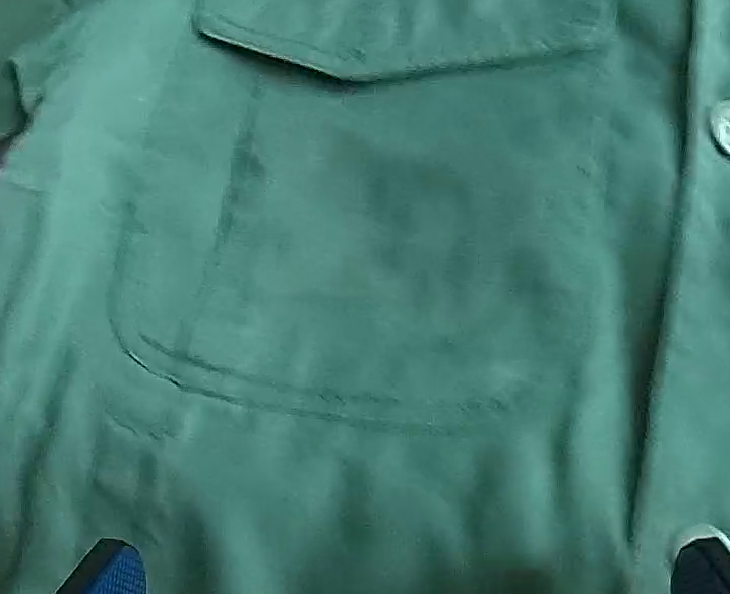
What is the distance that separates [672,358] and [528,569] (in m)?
0.051

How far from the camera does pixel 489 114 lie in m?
0.148

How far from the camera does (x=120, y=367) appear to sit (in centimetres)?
16.4

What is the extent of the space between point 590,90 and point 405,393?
0.086m

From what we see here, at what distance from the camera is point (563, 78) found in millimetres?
144

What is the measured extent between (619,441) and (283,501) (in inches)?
2.92

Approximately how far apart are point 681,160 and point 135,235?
146mm

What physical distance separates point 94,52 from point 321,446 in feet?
0.526

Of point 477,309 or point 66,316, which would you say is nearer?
point 477,309

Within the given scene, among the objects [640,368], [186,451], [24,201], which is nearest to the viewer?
[640,368]

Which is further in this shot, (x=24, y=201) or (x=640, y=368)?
(x=24, y=201)

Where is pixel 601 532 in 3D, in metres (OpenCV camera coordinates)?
(0.045, 0.045, 0.108)

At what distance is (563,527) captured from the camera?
0.111m

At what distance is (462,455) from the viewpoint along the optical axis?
0.125 meters

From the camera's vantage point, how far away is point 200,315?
159 millimetres

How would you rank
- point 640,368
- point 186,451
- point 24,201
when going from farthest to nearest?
point 24,201
point 186,451
point 640,368

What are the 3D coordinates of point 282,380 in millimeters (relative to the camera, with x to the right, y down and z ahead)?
(-20, 20, 146)

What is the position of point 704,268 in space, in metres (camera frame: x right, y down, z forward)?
(0.070, -0.008, 0.117)

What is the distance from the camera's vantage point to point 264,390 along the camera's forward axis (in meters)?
0.147

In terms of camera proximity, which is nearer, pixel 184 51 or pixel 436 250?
pixel 436 250

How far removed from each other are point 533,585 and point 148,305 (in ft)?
0.396

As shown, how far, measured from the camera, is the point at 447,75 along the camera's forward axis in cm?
15.5

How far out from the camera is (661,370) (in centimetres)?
11.5
